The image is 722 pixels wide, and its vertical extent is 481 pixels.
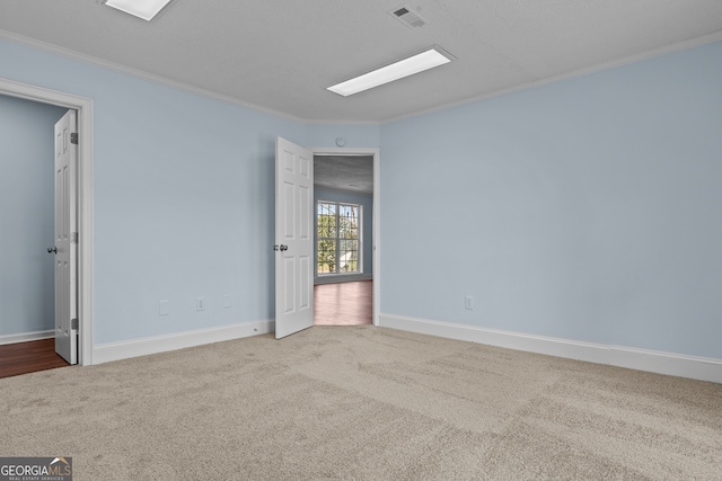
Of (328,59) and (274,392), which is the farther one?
(328,59)

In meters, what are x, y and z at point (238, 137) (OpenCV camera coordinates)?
(-1.36, -1.14, 4.34)

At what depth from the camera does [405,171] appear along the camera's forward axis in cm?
478

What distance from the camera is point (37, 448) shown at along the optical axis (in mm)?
1886

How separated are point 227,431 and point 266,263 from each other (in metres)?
2.68

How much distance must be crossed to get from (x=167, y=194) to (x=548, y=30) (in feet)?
11.6

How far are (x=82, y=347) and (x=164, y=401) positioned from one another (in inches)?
52.2

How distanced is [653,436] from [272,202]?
157 inches

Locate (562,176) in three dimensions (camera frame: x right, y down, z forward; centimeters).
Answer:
(185, -59, 360)

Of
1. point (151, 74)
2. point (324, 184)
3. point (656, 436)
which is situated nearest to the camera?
point (656, 436)

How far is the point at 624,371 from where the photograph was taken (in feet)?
10.3

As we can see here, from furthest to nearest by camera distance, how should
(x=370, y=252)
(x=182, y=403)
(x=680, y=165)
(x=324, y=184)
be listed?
(x=370, y=252) → (x=324, y=184) → (x=680, y=165) → (x=182, y=403)

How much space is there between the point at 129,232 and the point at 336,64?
2368 millimetres

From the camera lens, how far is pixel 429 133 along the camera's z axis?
180 inches

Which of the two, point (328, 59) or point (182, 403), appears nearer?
point (182, 403)

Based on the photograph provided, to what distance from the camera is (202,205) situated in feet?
13.2

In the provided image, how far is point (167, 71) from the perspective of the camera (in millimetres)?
3557

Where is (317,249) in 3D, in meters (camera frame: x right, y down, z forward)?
(-1.17, 0.24, 10.55)

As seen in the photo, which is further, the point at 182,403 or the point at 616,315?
the point at 616,315

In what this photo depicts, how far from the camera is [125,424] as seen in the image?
2.16 metres

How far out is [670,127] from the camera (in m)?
3.07

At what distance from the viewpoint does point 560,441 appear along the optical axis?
1997mm

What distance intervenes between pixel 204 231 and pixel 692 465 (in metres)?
4.01
